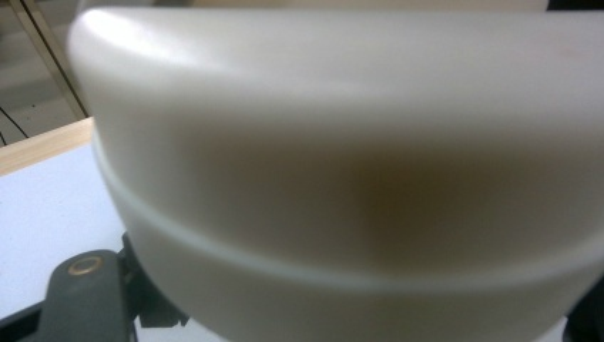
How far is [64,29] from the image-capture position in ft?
3.477

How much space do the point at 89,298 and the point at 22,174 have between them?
22.7 cm

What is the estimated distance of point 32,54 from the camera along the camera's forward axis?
1011 millimetres

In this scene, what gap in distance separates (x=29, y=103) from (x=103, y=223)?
1237mm

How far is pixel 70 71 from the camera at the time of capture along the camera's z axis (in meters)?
1.113

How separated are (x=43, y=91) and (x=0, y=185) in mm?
1159

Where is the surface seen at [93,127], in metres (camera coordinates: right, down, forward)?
(-0.207, -0.043, 0.305)

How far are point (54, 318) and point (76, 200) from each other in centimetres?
17.5

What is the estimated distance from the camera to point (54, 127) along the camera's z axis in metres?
1.140

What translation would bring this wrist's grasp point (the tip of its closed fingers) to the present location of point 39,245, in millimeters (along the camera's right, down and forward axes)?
(-149, 32, 49)

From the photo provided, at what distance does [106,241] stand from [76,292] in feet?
0.425

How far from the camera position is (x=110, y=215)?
0.177 meters

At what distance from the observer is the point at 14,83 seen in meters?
1.007

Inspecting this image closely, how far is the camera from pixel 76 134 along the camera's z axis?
296 mm

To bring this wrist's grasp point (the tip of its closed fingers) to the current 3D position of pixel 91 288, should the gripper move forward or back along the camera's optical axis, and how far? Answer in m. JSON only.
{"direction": "back", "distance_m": 0.060}

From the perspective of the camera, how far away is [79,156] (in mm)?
227

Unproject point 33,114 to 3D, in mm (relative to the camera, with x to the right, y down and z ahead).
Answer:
(-941, -198, 1074)

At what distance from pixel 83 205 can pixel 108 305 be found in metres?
0.168

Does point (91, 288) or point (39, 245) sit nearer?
point (91, 288)

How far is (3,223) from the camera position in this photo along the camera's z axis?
0.177 m

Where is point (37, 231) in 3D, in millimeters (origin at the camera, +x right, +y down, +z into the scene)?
(-147, 33, 170)
